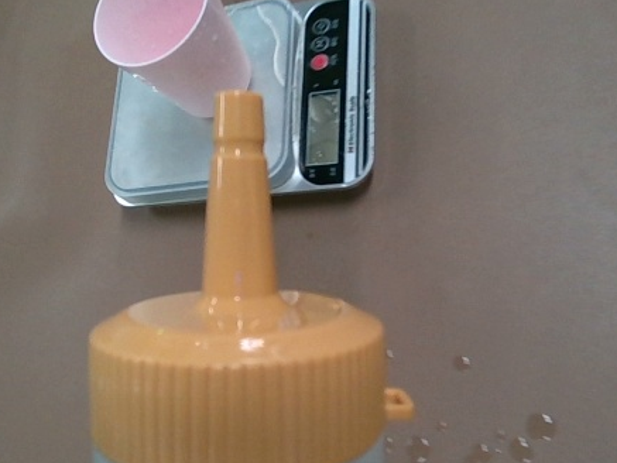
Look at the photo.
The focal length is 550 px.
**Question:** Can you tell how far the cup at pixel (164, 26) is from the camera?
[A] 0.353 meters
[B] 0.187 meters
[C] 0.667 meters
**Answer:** A

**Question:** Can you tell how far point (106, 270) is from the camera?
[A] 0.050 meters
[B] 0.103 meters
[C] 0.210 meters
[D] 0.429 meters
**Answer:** D

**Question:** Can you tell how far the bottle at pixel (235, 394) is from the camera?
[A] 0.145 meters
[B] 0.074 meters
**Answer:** B

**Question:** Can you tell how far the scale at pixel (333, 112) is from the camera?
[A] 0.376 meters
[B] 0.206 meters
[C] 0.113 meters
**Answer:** A

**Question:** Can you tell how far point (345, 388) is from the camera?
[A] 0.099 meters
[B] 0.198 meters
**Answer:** B

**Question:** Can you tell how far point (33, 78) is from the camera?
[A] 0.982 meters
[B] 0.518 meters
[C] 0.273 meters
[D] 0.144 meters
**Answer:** B

